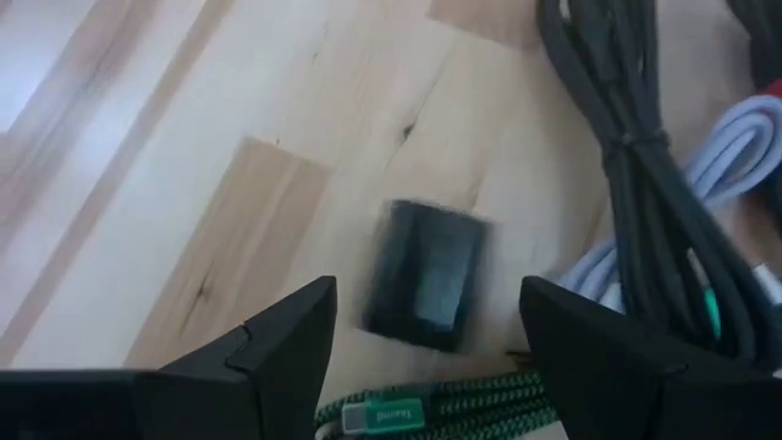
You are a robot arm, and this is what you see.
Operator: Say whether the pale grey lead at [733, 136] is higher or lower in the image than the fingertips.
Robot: higher
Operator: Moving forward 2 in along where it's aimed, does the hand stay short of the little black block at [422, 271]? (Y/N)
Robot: N
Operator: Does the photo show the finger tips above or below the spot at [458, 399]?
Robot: above
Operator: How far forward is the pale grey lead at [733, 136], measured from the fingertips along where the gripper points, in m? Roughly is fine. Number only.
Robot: 0.03
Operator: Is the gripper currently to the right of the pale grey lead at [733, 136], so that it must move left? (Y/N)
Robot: N
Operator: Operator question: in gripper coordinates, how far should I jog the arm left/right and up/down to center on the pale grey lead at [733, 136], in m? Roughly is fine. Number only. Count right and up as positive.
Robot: 0.10, 0.04
